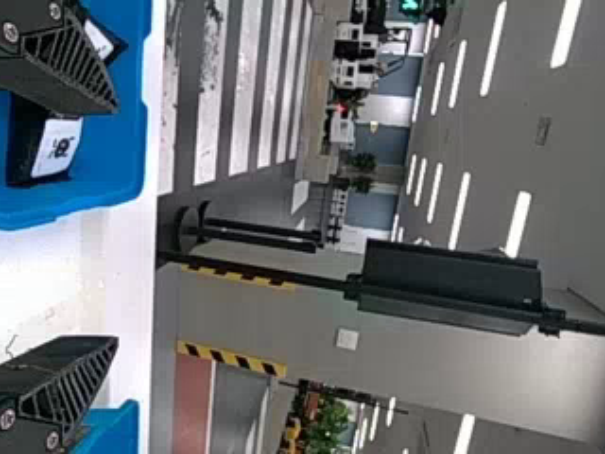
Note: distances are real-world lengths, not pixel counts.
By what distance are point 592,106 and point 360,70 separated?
676.1cm

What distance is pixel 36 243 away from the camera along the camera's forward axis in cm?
44.2

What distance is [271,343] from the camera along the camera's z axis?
2.702m

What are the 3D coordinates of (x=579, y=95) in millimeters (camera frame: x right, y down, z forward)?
(2214, -1060, 3476)

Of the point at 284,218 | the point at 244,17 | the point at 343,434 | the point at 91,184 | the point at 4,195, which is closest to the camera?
the point at 4,195

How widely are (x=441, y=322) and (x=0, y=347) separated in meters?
1.773

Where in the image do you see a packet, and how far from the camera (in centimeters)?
[59, 146], 40.1 centimeters

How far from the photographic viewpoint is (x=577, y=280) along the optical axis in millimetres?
3099

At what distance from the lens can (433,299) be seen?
1.725 metres

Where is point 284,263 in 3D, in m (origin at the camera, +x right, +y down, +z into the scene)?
(-0.130, 0.252, 2.810)

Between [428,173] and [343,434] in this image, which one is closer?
[428,173]

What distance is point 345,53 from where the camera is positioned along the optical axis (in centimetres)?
896.0

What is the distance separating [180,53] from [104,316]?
2.050 meters

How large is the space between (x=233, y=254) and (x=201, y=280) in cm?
28.9

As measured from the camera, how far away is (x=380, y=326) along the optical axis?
257.0 centimetres

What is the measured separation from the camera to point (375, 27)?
352.11 inches

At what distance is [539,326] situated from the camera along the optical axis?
5.513ft

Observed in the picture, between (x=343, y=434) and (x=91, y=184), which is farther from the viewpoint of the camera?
(x=343, y=434)
